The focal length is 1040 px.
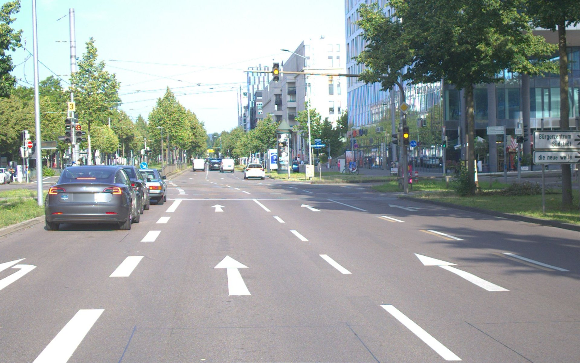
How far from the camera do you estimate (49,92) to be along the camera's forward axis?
105 feet

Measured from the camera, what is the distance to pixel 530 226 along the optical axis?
2595 centimetres

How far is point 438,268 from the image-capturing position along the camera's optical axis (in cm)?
1544

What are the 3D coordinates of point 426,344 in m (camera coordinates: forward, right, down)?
(8.87, 1.18, 1.42)

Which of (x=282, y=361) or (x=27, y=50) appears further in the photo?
(x=27, y=50)

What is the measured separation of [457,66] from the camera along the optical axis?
37.9 m

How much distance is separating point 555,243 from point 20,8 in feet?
45.6

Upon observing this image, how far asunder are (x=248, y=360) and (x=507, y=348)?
2.17m

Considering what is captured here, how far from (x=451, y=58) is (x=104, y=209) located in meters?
18.3

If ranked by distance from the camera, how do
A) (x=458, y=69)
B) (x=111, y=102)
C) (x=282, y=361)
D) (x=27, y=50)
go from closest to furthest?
(x=282, y=361), (x=27, y=50), (x=458, y=69), (x=111, y=102)

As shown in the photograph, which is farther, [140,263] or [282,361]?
[140,263]

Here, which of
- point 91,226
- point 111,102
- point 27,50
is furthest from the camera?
point 111,102

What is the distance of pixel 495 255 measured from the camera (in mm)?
17678

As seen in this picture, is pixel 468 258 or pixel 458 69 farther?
pixel 458 69

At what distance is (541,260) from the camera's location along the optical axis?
1667 cm

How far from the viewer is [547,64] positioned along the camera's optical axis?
127 ft

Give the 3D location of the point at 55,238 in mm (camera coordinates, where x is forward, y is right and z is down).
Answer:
(22457, -5044, 1302)

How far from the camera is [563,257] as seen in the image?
17116 millimetres

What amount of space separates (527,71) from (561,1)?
11.3m

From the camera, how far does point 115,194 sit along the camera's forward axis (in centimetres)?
2217

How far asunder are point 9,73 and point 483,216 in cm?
1427

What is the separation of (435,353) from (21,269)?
862 centimetres

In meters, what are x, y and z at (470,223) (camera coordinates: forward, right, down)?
(27.93, 4.92, 1.21)
